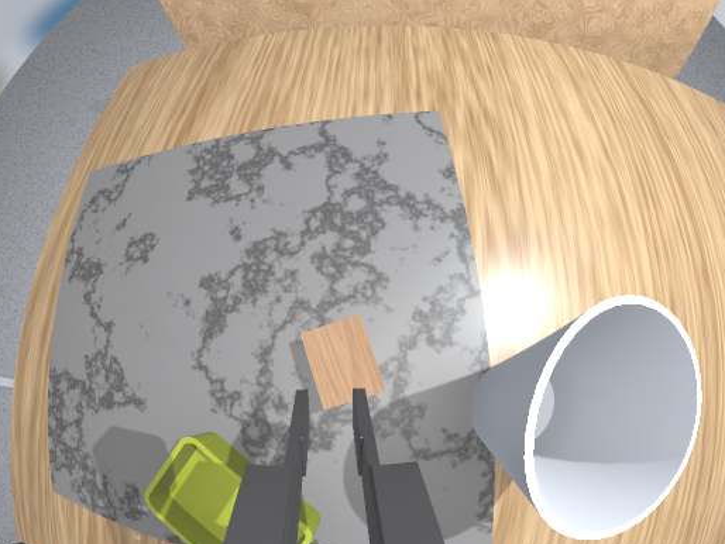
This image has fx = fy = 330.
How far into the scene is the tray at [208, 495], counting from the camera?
Around 17.4 cm.

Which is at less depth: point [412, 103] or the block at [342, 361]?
The block at [342, 361] is closer to the camera.

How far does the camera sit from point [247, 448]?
I'd estimate 18.7 cm.

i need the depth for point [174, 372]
About 20.4 cm.

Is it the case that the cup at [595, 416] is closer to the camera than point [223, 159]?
Yep.

